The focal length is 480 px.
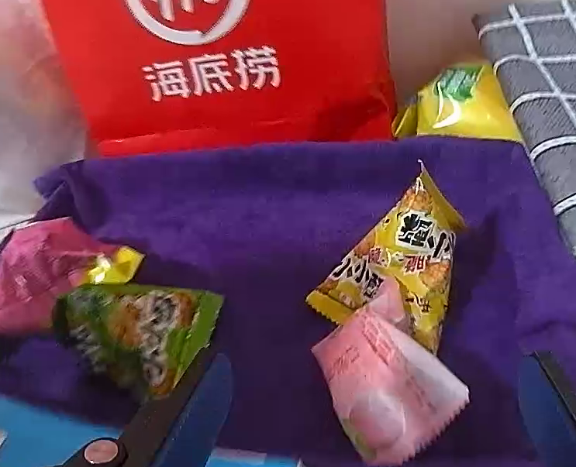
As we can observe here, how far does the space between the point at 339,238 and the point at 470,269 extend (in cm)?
7.9

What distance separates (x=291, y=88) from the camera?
289mm

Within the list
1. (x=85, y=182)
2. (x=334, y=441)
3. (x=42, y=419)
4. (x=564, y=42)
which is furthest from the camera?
(x=85, y=182)

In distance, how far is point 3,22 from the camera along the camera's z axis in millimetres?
304

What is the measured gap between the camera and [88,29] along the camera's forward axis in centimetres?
28.3

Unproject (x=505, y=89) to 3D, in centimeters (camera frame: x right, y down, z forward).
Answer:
(13.8, -9.5, 27.5)

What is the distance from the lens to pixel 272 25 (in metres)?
0.26

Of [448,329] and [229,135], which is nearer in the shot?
[448,329]

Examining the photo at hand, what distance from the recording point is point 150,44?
0.28 m

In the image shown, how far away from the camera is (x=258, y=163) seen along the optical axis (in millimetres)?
316

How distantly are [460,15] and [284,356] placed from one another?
0.29 meters

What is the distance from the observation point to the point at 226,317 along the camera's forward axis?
255 millimetres

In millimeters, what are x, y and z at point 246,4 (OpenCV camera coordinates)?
(-28, -133, 256)

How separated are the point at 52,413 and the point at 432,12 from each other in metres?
0.37

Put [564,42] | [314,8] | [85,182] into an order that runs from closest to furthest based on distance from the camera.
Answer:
[314,8]
[564,42]
[85,182]

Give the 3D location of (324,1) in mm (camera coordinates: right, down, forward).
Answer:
(16, -132, 249)

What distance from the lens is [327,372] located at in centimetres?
20.3

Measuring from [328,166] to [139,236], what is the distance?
0.454 ft

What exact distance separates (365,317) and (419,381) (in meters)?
0.04

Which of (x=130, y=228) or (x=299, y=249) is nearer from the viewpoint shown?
(x=299, y=249)

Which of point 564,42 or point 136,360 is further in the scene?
point 564,42

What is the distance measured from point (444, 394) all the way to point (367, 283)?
72 millimetres

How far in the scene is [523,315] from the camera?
0.19 m
